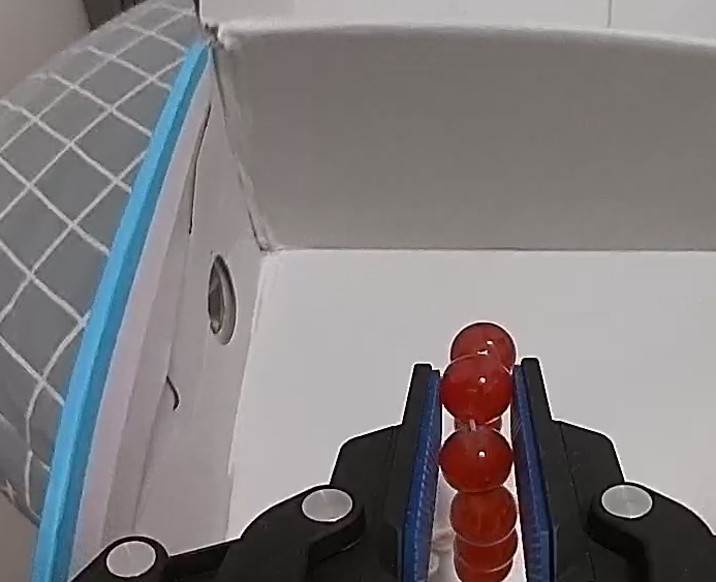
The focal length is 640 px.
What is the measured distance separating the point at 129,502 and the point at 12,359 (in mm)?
181

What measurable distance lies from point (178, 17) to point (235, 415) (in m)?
0.325

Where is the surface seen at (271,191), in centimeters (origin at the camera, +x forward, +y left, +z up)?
(27.3, 3.8, 4.2)

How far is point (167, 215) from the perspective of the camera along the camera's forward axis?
6.96 inches

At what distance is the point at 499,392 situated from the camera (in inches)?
4.41

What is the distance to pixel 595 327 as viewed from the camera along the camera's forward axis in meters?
0.269

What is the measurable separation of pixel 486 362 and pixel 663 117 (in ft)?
0.551

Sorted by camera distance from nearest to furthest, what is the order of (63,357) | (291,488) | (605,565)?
1. (605,565)
2. (291,488)
3. (63,357)

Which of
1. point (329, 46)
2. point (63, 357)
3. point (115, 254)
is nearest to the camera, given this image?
point (115, 254)

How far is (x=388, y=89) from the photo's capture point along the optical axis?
0.228 m

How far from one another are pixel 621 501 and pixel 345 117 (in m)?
0.195

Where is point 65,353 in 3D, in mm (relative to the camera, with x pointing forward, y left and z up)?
(281, 141, -31)

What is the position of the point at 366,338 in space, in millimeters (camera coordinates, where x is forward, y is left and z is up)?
(274, -3, -20)

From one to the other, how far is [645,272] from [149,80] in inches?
12.74

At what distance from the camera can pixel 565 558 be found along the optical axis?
0.068 meters

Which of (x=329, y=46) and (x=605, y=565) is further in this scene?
(x=329, y=46)

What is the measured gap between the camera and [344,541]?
2.93 inches

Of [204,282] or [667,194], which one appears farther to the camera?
[667,194]

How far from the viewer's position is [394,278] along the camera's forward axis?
29.1cm

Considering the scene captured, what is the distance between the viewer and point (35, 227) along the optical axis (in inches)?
12.66

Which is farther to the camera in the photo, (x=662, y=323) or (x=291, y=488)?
(x=662, y=323)

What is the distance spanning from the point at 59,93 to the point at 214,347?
26.7 cm

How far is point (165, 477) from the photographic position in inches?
7.01
